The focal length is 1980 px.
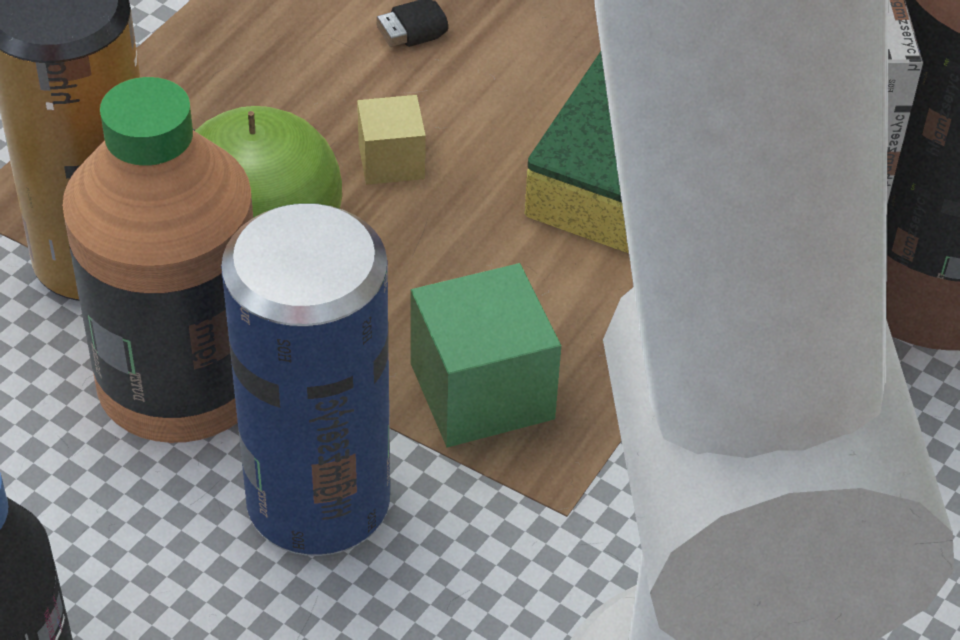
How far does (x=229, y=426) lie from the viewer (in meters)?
0.75

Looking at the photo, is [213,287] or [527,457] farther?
[527,457]

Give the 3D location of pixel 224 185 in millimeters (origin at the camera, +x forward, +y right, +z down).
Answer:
(687, -89, -47)

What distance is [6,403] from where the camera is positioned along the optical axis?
761 mm

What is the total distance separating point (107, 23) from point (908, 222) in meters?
0.31

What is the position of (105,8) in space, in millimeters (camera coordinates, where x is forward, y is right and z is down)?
(710, -134, -112)

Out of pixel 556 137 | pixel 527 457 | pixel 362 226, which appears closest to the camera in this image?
pixel 362 226

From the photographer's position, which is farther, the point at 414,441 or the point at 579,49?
the point at 579,49

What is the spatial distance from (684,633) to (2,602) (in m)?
0.21

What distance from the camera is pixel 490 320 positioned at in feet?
2.41

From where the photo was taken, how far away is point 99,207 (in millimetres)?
677

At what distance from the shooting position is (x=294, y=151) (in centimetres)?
77.1

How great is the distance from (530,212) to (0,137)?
0.767 feet

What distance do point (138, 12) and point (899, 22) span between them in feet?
1.31

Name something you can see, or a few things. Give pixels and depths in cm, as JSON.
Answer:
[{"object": "can", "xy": [311, 375], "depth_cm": 63.8}, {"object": "bottle", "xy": [156, 263], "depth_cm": 67.6}]

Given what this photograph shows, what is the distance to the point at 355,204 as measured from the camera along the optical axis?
836 mm

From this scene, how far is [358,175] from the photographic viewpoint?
2.781 feet

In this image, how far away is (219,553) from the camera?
28.24 inches
